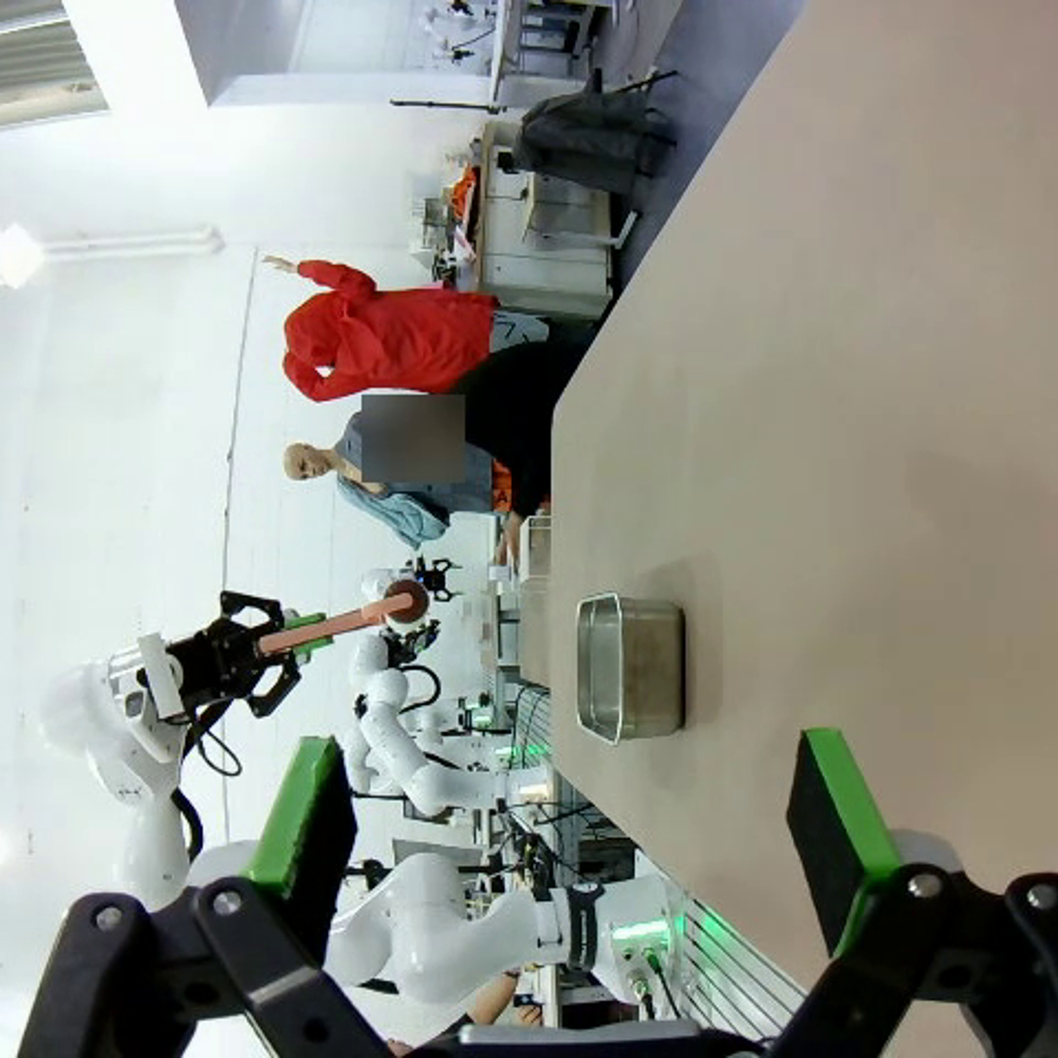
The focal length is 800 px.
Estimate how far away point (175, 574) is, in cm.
438.5
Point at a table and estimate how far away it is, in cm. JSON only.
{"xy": [977, 395], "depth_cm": 29.9}
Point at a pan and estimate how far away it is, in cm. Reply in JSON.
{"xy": [629, 666], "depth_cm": 61.4}
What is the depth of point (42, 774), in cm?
401.4
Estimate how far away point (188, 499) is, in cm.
442.9
